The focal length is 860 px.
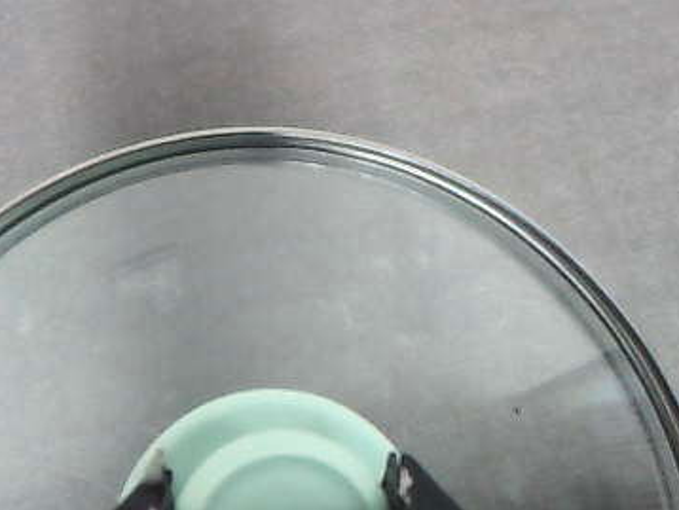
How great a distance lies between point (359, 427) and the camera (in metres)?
0.116

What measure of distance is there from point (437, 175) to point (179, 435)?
78 mm

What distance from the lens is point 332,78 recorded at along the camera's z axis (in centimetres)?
43.4

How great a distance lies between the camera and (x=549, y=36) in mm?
456

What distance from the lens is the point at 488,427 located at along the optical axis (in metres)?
0.368

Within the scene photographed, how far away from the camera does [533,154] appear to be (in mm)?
430

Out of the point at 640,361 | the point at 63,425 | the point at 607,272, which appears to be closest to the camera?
the point at 640,361

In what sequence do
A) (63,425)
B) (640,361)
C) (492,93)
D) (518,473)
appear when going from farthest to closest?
(492,93) > (518,473) > (63,425) > (640,361)

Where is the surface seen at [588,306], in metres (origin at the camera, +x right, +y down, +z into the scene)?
(0.046, 0.010, 0.163)

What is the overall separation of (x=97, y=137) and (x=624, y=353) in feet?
1.013

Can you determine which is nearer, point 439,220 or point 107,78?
point 439,220

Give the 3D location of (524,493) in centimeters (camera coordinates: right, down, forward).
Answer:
(7.7, 10.0, 36.3)

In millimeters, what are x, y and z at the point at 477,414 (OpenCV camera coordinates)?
(58, 68, 369)

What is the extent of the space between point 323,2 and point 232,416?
1.212 feet

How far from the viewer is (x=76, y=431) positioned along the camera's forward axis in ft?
1.118

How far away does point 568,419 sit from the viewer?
1.215 feet

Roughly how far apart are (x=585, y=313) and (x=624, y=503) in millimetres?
223

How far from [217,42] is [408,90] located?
0.099 meters

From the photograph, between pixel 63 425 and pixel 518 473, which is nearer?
pixel 63 425

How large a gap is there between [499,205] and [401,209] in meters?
0.019

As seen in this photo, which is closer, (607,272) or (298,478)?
(298,478)

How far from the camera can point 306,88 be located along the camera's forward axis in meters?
0.430

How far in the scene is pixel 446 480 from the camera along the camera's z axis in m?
0.367
